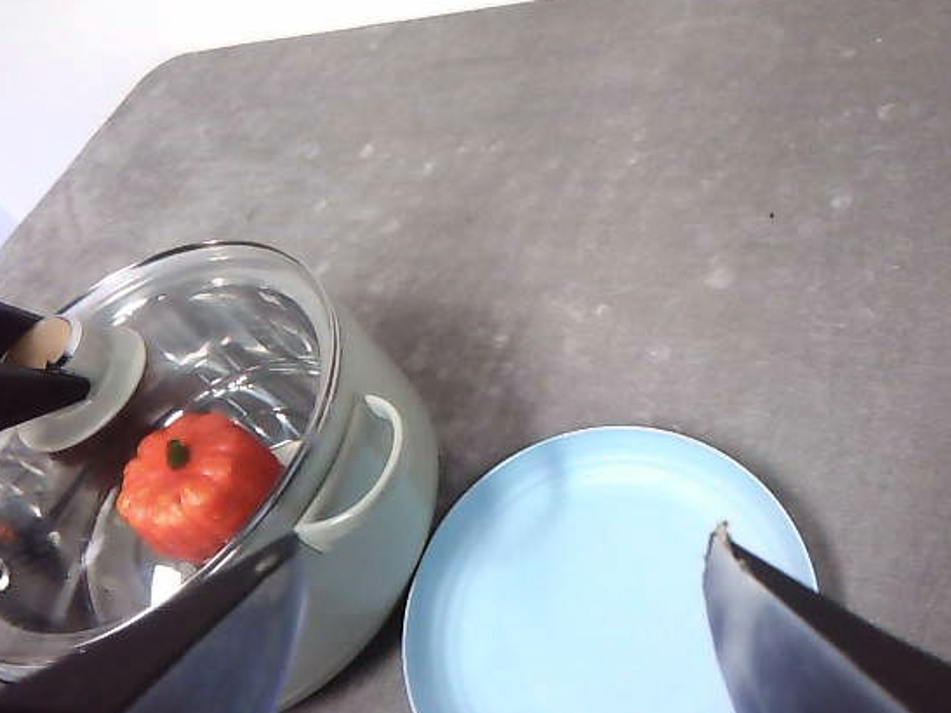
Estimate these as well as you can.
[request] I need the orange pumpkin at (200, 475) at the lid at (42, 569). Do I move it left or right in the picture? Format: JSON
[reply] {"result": "left"}
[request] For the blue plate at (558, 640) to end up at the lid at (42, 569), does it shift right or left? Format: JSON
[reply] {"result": "left"}
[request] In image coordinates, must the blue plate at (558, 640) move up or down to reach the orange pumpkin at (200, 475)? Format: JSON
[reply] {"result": "up"}
